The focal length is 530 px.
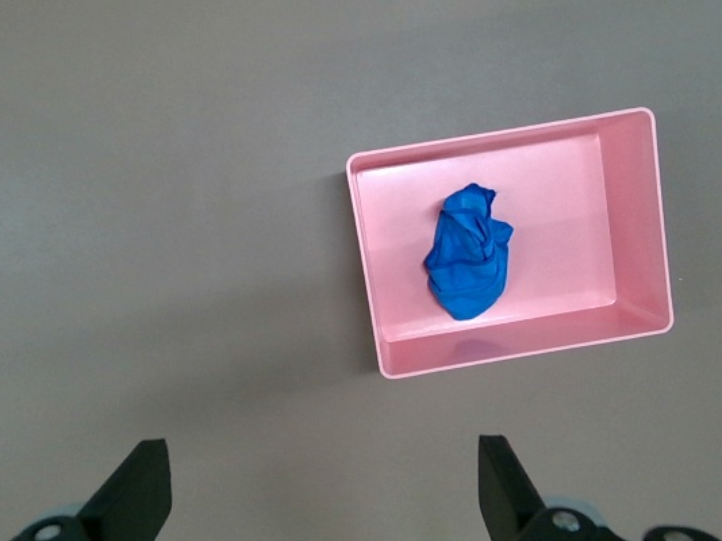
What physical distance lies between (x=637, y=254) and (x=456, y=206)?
8.47 inches

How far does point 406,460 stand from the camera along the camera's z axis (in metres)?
0.684

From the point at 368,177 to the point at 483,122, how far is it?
15.2 centimetres

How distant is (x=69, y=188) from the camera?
0.622 meters

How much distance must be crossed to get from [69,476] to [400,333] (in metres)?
0.468

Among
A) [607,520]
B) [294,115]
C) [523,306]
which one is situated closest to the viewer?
[294,115]

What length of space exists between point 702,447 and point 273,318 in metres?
0.584

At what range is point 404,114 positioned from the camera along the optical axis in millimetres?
616

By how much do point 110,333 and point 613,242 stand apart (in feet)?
2.077

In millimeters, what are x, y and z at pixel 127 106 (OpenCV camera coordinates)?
(-275, -194, 608)

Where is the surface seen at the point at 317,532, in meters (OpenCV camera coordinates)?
(-0.058, 0.346, 0.698)

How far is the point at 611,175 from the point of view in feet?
2.029

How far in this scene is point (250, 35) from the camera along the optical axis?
59.8 cm

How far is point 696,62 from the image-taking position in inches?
24.11

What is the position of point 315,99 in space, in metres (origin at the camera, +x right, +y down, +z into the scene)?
(-0.053, -0.202, 0.611)

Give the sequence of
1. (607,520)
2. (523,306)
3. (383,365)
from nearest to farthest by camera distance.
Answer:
(383,365)
(523,306)
(607,520)

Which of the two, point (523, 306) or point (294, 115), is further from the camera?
point (523, 306)

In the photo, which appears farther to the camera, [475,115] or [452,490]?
[452,490]

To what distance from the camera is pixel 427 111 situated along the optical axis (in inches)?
24.24

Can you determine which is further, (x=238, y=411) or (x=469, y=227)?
(x=238, y=411)

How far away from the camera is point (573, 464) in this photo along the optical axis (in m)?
0.689

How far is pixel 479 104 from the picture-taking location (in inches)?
24.24

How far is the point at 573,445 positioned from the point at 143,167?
64.5 cm
